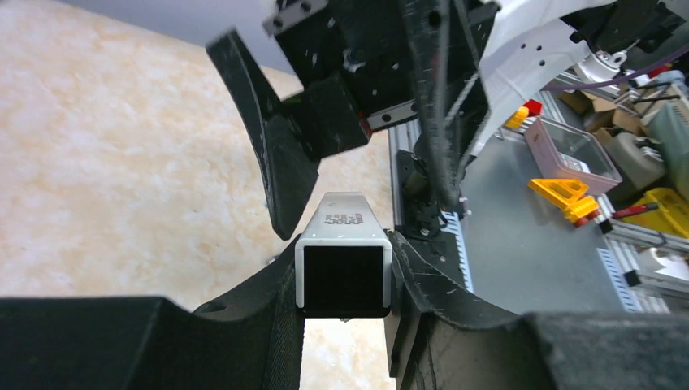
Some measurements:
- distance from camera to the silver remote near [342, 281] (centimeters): 10.6
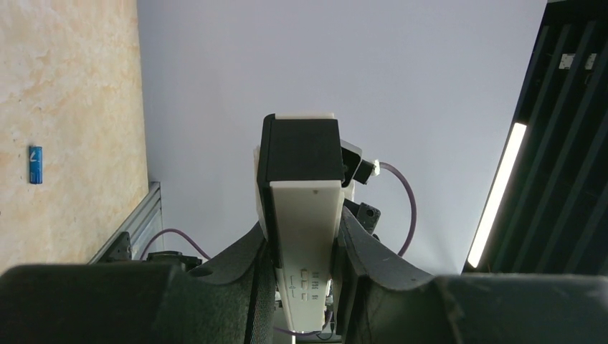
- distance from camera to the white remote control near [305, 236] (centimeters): 9.9
